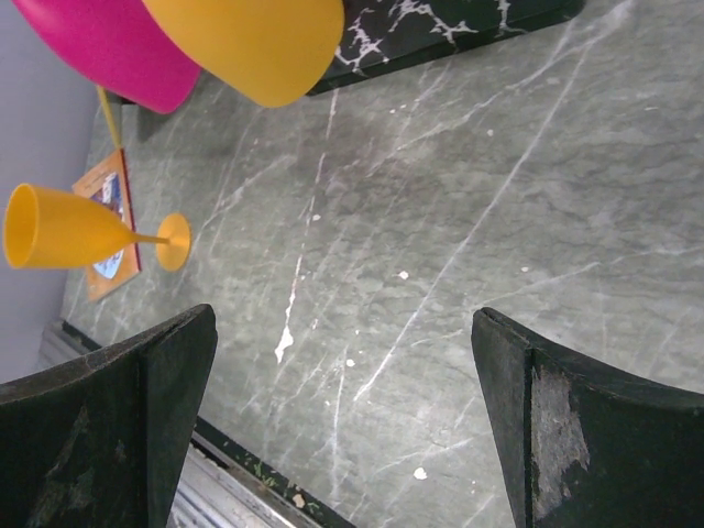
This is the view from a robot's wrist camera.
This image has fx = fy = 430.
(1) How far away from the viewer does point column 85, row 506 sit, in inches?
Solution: 3.0 in
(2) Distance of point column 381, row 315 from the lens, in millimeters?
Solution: 373 mm
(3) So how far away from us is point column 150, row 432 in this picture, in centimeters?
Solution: 9.8 cm
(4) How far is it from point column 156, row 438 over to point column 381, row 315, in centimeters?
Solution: 27.9 cm
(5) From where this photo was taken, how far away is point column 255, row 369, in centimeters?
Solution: 45.5 cm
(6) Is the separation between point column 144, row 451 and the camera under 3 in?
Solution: No
